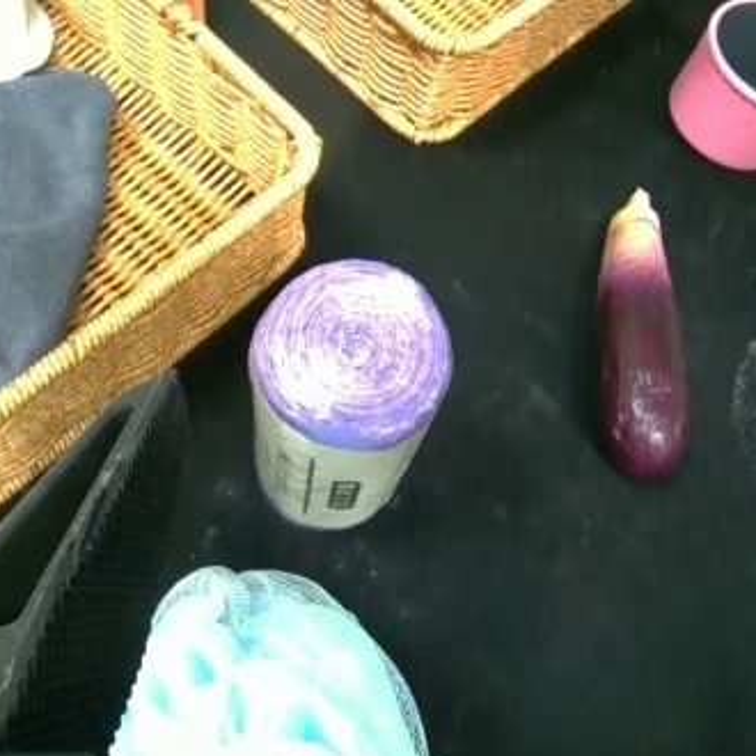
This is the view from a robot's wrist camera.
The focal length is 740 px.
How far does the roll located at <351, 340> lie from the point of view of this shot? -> 22.9 cm
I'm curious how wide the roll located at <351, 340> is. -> 5.9 cm
